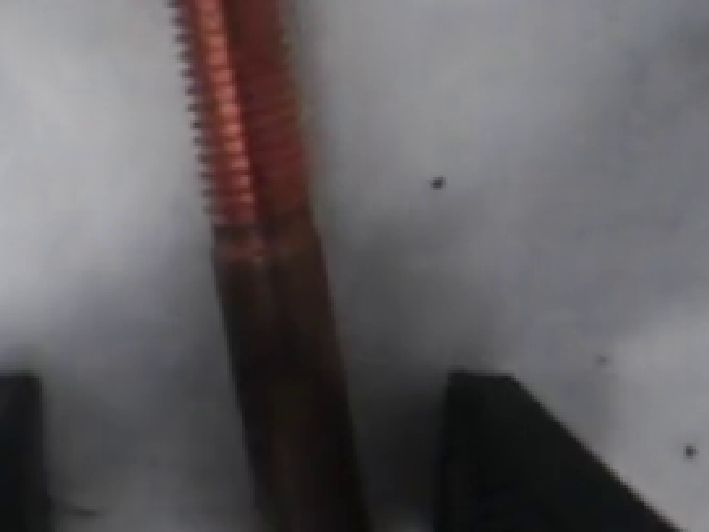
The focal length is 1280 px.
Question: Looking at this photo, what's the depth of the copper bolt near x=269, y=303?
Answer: Its depth is about 11.3 centimeters.

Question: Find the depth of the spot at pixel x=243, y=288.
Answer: Somewhere near 11.4 centimeters.

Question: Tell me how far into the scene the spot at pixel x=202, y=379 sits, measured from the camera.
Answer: Approximately 12.9 centimeters.

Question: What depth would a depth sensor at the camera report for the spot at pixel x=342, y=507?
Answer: Approximately 11.7 centimeters.

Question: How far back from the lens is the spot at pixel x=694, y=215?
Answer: The spot at pixel x=694, y=215 sits about 13.1 centimeters away.

